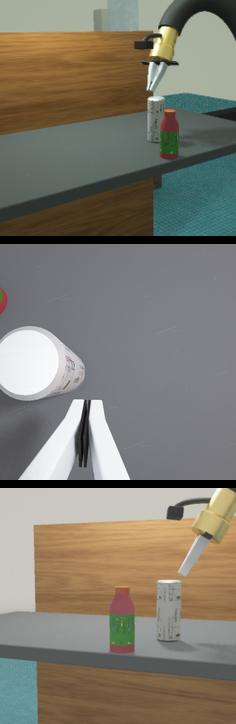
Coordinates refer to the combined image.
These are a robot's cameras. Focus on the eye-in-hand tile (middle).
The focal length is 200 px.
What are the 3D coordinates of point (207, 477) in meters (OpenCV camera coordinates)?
(0.111, 0.145, 0.265)

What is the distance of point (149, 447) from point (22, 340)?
0.678 ft

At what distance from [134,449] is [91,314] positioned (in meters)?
0.188

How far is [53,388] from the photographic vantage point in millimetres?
139

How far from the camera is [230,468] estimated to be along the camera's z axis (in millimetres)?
268

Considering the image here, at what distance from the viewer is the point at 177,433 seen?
269 millimetres

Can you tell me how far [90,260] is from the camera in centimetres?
28.8

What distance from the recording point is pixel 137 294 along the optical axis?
0.938 ft

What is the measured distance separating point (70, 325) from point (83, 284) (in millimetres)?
61

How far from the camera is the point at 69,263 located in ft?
0.938

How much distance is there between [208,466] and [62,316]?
0.273m

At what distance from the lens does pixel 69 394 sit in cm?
26.7

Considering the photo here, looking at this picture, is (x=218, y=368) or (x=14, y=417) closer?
(x=14, y=417)

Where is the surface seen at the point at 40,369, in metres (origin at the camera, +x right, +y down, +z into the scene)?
(-0.053, 0.005, 0.137)

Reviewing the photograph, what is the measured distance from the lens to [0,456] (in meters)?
0.254
